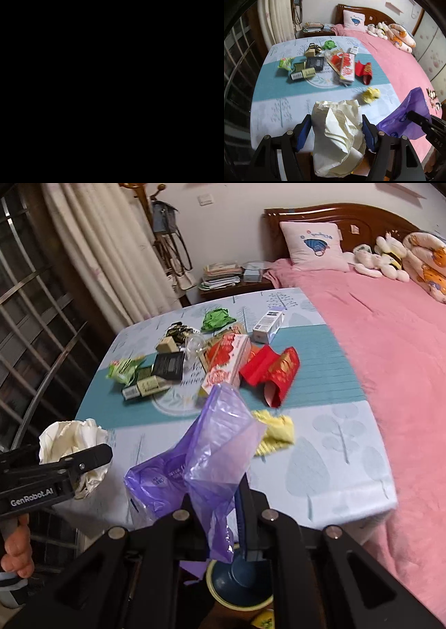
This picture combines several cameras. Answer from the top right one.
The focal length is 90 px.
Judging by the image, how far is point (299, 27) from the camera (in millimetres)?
762

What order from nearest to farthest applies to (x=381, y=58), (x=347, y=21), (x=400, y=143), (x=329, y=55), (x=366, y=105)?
(x=400, y=143) → (x=366, y=105) → (x=329, y=55) → (x=381, y=58) → (x=347, y=21)

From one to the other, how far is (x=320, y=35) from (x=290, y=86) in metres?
1.023

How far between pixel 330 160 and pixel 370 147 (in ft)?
0.145

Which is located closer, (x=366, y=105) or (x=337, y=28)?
(x=366, y=105)

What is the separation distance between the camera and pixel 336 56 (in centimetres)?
39.3

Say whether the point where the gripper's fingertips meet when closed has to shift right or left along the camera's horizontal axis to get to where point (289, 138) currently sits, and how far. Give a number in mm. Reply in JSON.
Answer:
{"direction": "left", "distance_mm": 42}

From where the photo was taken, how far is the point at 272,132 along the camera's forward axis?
0.197m

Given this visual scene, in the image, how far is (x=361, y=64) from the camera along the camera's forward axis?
1.240 ft

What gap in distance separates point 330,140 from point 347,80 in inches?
9.91

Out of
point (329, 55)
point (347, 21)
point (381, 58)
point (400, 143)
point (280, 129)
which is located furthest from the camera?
point (347, 21)

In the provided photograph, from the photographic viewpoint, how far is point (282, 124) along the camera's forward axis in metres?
0.218

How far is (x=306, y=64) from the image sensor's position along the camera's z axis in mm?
309

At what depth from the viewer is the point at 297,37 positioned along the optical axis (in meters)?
1.061

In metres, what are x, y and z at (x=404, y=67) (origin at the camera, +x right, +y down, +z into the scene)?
(0.856, -0.316, 0.750)

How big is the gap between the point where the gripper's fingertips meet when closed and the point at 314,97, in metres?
0.161

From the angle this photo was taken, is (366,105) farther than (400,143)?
Yes

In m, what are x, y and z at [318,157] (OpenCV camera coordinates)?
(-0.018, 0.070, 0.076)

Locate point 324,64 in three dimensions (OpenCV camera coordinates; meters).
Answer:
(-0.044, -0.126, 0.356)

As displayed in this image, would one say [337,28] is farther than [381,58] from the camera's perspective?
Yes

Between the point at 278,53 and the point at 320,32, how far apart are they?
32.53 inches

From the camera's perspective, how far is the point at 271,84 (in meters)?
0.279

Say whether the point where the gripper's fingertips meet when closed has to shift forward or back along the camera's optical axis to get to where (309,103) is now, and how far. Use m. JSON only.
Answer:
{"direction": "forward", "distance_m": 0.133}

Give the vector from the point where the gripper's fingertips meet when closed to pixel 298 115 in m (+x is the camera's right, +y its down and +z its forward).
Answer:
(-0.110, 0.031, 0.109)

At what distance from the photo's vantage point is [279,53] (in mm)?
378

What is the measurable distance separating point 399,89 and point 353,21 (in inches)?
43.32

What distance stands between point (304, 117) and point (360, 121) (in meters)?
0.189
